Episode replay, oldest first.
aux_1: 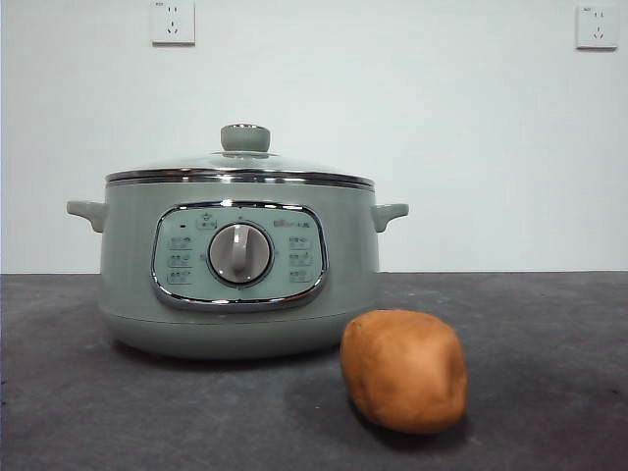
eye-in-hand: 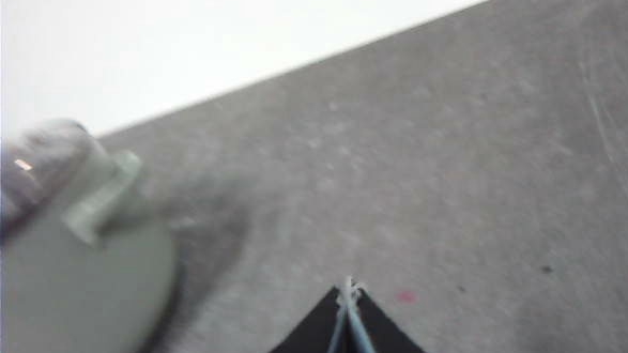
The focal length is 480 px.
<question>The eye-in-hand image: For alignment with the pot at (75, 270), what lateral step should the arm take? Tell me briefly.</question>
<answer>It's 0.174 m left.</answer>
